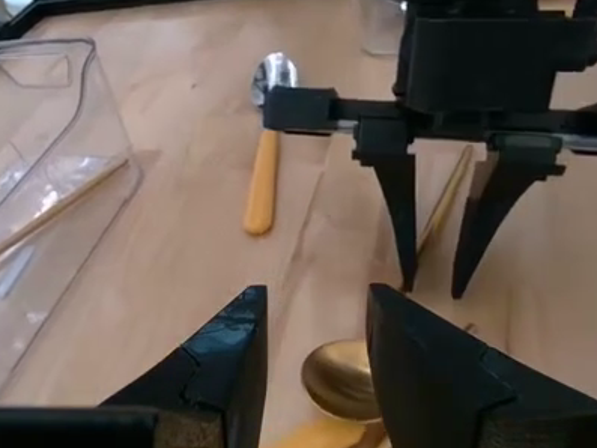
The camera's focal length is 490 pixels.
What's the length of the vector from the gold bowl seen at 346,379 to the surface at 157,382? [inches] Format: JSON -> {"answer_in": 7.3}
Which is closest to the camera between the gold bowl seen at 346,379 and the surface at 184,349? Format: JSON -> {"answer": "surface at 184,349"}
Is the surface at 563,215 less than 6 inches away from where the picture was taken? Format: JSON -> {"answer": false}
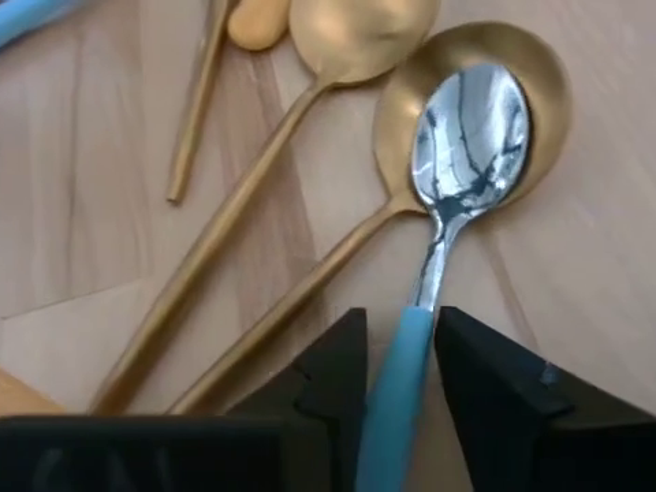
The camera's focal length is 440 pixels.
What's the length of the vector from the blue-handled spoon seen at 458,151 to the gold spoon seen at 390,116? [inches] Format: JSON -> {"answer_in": 0.9}
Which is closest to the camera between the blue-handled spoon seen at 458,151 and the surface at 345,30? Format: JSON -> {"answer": "blue-handled spoon seen at 458,151"}
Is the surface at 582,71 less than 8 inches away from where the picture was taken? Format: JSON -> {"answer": true}
